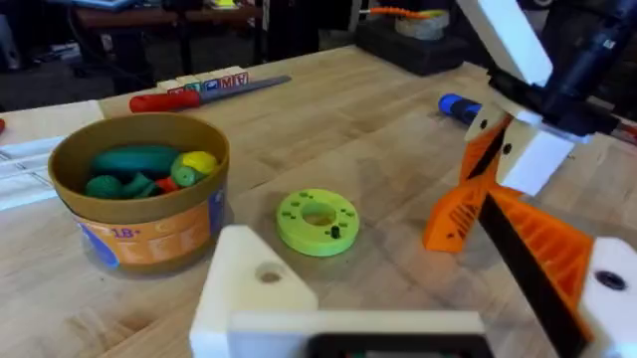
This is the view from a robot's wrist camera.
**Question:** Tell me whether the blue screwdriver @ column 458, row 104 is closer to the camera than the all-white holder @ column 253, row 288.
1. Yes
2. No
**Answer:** 2.

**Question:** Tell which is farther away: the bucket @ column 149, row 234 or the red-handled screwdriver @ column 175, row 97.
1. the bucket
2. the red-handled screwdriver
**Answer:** 2.

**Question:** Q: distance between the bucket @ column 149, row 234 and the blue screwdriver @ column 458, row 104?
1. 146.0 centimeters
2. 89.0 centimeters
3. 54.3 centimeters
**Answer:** 3.

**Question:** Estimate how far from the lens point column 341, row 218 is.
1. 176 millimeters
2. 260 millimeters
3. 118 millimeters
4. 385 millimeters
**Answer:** 4.

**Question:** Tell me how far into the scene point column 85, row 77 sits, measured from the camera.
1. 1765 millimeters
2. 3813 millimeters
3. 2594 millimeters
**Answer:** 3.

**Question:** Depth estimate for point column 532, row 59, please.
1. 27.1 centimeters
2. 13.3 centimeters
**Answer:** 1.

